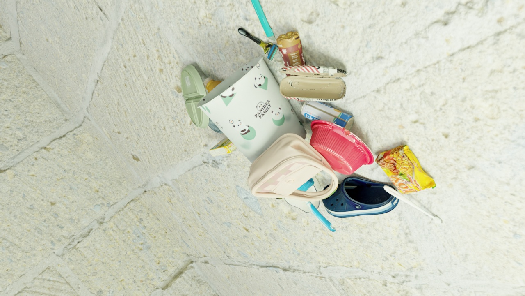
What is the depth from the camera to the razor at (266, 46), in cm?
102.2
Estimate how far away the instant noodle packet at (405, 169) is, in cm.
93.6
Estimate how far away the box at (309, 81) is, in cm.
90.6
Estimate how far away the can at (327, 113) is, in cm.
99.0
